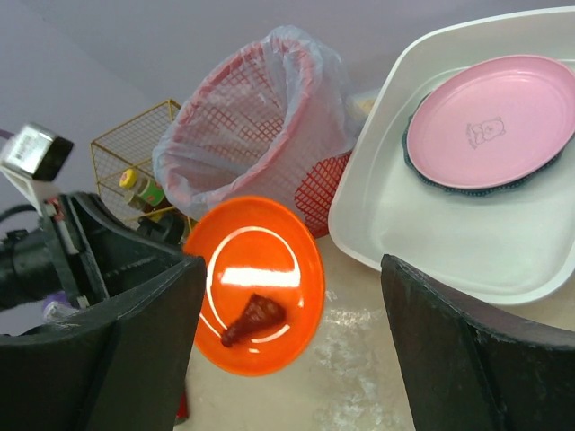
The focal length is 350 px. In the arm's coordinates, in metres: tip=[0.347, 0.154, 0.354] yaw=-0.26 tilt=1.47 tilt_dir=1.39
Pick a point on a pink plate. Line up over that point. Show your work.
Pink plate: pixel (491, 125)
Going straight down, the gripper lands at: (473, 373)
Gap right in the picture ≈ 0.103 m
Gap up in the picture ≈ 0.287 m
Picture right, in the arm's axes = (cos(yaw), sin(yaw)) = (cos(-0.26), sin(-0.26)) = (0.966, -0.257)
Picture up, in the arm's axes = (-sin(yaw), cos(yaw)) = (0.257, 0.966)
Move = gap right × picture right + gap up × picture up = 0.103 × (0.966, -0.257) + 0.287 × (0.257, 0.966) = (0.173, 0.251) m
New position = tip + move = (0.347, 0.154) + (0.173, 0.251) = (0.520, 0.405) m
Distance to move = √(0.173² + 0.251²) = 0.305 m
Already lined up (within 0.02 m)? 0.305 ≥ 0.02, so no
